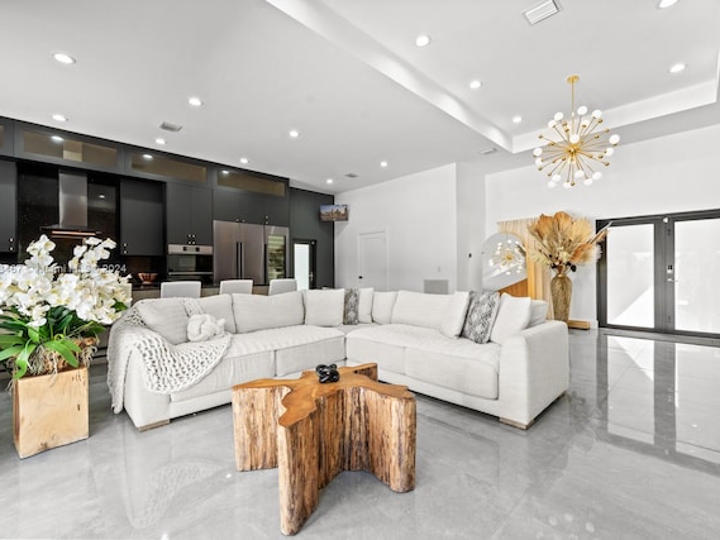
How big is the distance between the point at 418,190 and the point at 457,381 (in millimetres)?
4816

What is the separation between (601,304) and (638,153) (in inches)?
97.1

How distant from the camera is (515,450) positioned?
6.54ft

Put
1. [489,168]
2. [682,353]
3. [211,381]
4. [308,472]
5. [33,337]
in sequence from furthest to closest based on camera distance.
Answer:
[489,168], [682,353], [211,381], [33,337], [308,472]

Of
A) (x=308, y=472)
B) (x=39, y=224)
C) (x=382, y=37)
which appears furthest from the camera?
(x=39, y=224)

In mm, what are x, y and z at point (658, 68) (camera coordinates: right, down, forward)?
(3160, -2127, 3551)

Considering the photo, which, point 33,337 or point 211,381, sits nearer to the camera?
point 33,337

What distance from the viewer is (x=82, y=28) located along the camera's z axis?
269cm

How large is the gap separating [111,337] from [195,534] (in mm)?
1927

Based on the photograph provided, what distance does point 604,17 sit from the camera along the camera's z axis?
2.77 metres

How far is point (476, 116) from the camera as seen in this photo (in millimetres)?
4650

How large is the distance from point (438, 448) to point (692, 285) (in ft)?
17.9

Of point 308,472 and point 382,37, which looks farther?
point 382,37

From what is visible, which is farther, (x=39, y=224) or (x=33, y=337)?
(x=39, y=224)

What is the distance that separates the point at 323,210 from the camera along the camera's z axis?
822 centimetres

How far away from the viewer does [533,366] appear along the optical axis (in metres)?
2.30

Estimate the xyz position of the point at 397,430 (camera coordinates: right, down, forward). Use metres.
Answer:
(0.18, 0.77, 1.65)

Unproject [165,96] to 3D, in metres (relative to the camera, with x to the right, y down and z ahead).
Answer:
(-2.09, -1.87, 3.78)

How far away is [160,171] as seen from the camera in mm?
5583

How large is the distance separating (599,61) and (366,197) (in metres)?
4.94

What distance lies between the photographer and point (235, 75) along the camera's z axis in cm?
337

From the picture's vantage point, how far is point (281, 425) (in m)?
1.37

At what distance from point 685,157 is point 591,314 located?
269 cm
